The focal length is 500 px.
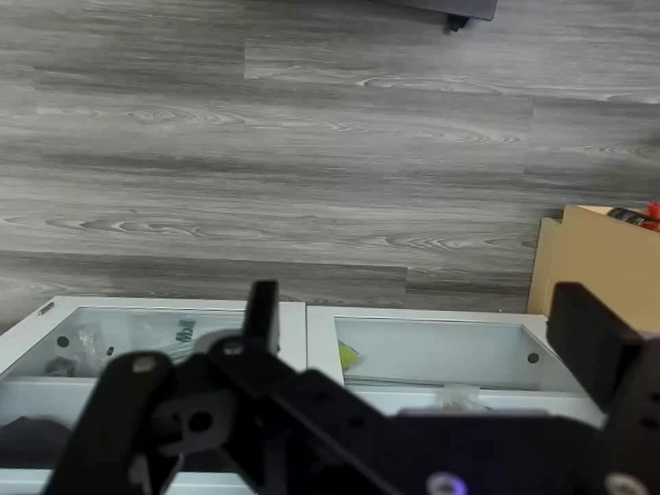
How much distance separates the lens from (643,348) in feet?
0.404

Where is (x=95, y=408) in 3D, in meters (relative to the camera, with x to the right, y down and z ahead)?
(-0.043, 0.030, 0.093)

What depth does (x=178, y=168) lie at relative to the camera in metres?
1.260

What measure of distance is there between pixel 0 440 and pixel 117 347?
407 mm

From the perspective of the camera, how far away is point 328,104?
4.068 feet

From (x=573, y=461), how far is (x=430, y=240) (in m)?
1.282

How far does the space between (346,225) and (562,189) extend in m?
0.572

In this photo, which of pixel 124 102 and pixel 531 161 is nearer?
pixel 124 102

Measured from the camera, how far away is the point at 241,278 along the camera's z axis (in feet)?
4.421

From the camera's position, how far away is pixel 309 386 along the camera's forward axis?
0.309 feet

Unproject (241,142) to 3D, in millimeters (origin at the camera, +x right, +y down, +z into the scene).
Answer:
(-220, -261, 1252)

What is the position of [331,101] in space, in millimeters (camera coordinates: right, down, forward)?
(2, -359, 1238)

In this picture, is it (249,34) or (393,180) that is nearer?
(249,34)

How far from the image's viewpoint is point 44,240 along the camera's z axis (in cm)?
129.2

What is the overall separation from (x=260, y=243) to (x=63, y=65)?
24.73 inches

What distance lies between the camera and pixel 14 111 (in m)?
1.205

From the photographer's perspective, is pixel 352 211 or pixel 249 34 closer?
pixel 249 34

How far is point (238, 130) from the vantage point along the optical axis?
1.244 meters

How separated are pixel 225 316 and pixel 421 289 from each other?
53.1cm

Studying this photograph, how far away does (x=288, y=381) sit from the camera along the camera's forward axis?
0.097 metres

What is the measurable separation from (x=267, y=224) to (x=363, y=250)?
26.2 cm
